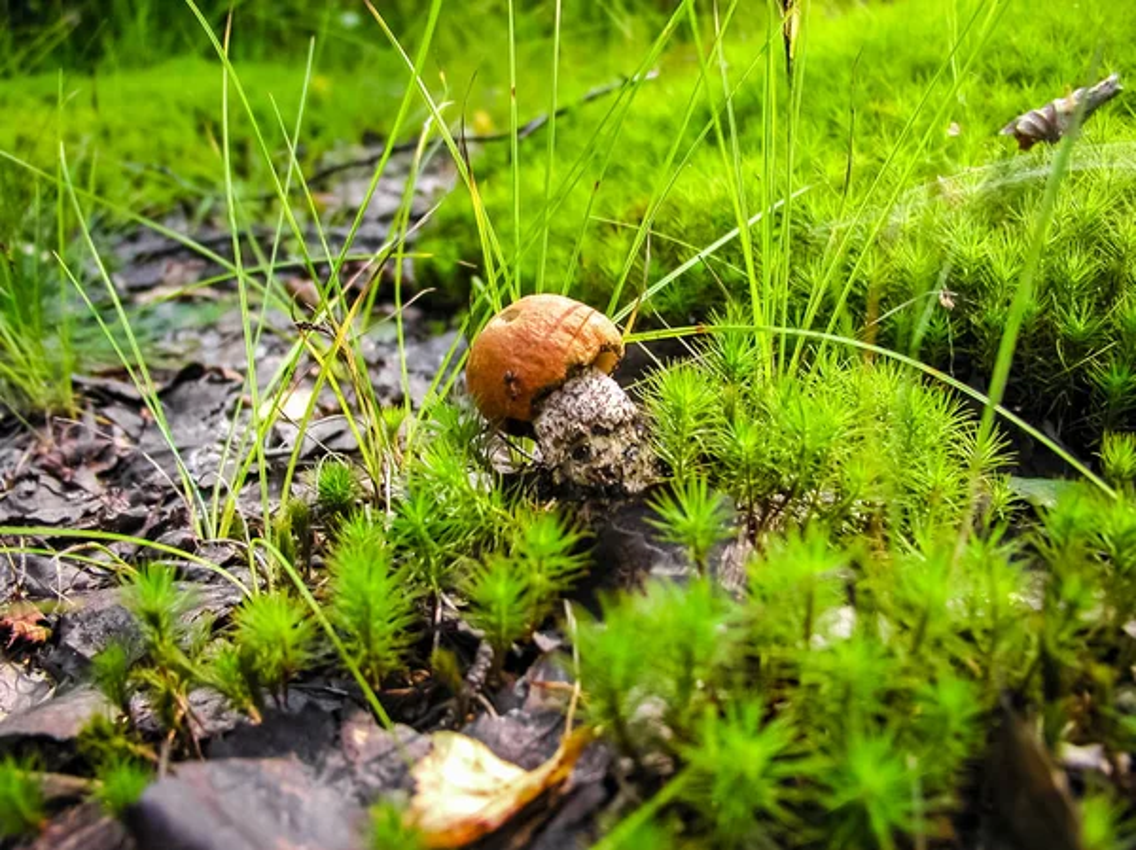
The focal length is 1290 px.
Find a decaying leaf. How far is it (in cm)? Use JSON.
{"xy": [1061, 114], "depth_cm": 57.5}
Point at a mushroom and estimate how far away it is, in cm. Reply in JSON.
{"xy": [561, 390], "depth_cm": 46.4}
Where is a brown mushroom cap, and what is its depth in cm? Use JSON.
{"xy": [536, 353], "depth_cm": 45.3}
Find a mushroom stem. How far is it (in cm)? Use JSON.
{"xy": [595, 436], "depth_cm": 45.6}
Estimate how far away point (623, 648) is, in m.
0.35
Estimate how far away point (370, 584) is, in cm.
39.6
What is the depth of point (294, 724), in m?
0.41
